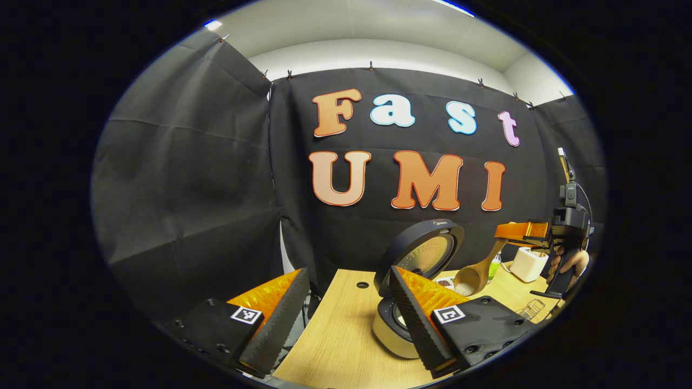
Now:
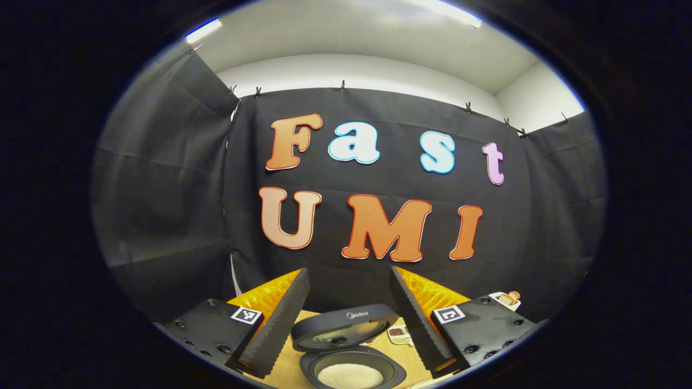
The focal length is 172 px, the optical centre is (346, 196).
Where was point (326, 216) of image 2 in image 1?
[375, 172]
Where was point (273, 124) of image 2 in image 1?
[315, 99]
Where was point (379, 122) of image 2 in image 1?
[409, 94]
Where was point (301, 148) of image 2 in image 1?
[346, 116]
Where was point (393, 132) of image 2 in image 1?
[423, 101]
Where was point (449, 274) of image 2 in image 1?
[482, 225]
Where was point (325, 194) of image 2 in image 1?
[374, 152]
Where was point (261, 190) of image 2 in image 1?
[311, 155]
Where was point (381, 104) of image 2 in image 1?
[408, 80]
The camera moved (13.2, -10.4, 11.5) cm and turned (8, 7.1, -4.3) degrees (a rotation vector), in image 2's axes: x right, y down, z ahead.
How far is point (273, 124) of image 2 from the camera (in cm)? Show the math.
Same point in image 1: (315, 99)
Lens distortion: too large to triangulate
Depth ≈ 77.5 cm
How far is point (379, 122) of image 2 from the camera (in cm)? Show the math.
Same point in image 1: (409, 94)
Lens distortion: too large to triangulate
Depth ≈ 75.2 cm
